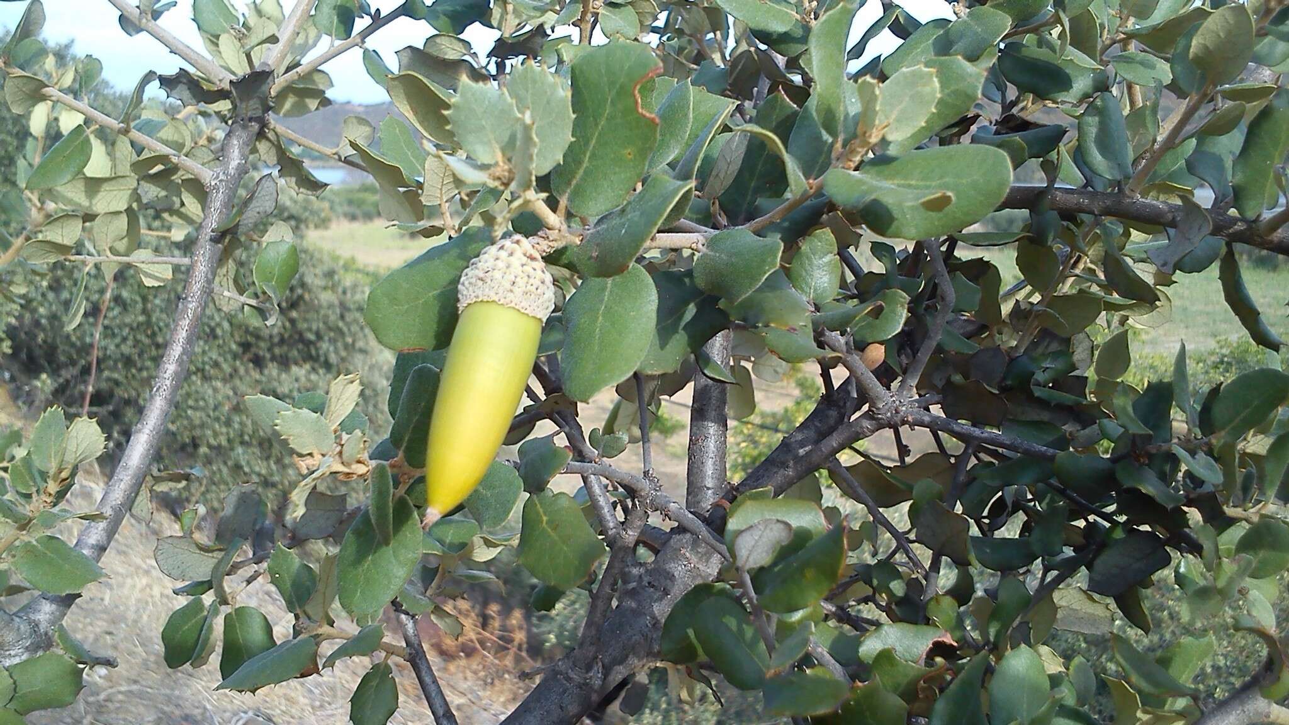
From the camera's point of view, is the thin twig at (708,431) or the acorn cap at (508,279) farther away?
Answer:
the thin twig
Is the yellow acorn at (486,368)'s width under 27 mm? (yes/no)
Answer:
yes
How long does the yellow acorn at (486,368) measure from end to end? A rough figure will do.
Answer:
around 44 mm
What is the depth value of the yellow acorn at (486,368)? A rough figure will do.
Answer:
around 181 mm
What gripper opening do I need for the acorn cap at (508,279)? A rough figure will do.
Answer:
around 14 mm
